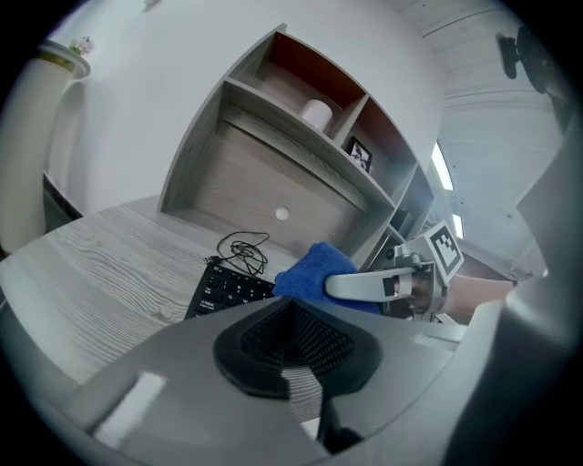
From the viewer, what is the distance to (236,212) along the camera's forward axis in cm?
43.2

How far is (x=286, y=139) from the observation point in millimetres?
369

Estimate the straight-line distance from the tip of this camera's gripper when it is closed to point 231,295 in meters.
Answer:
0.101

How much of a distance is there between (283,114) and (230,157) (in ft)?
0.662

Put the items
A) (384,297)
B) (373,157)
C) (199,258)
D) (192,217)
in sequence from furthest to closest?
(373,157) → (192,217) → (199,258) → (384,297)

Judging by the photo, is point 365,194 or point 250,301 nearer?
point 250,301

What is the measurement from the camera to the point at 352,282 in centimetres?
13.1

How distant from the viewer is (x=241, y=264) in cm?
27.2

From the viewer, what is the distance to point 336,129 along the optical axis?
335mm

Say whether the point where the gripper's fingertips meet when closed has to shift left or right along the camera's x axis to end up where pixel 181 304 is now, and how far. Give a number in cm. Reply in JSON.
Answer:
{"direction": "left", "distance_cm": 13.7}

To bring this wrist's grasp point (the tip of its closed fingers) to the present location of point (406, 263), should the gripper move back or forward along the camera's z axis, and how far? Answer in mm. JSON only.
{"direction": "forward", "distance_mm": 29}

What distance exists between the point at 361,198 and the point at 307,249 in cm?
29.8

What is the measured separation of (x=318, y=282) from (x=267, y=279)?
0.156 m

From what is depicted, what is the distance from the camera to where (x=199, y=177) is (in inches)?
14.19

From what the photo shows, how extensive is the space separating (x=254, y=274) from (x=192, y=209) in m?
0.293

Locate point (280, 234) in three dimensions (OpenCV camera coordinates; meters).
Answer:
(-0.039, 0.014, 0.498)

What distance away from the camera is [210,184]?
37.9cm

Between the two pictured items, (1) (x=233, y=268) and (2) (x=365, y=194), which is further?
(2) (x=365, y=194)

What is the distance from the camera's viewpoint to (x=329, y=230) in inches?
21.38

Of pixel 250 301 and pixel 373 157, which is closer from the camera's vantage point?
pixel 250 301

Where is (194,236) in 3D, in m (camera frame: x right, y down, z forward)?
(-0.208, 0.012, 0.260)

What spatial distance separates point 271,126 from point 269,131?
0.057 ft

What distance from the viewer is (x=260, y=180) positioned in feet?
1.366

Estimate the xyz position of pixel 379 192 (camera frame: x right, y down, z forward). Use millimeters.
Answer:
(284, -123, 386)

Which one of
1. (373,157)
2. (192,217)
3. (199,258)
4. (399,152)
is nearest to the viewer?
(199,258)

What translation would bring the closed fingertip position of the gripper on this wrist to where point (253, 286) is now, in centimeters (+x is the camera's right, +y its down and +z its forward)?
(-6.3, 3.0, 8.2)

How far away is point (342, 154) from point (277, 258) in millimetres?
336
